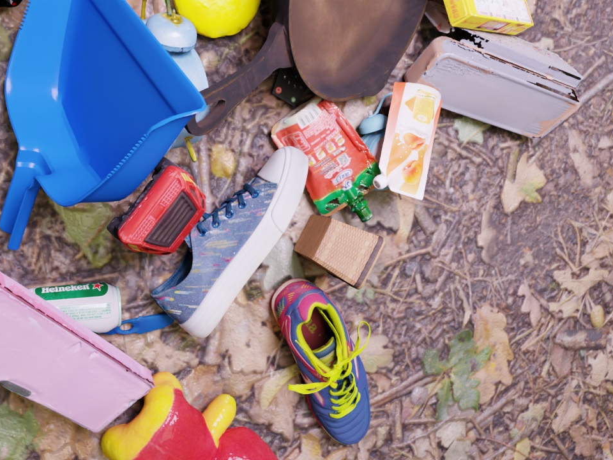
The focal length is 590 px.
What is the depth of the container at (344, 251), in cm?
66.5
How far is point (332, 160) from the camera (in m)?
0.643
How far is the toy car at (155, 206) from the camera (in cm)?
55.9
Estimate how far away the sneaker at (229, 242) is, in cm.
63.2
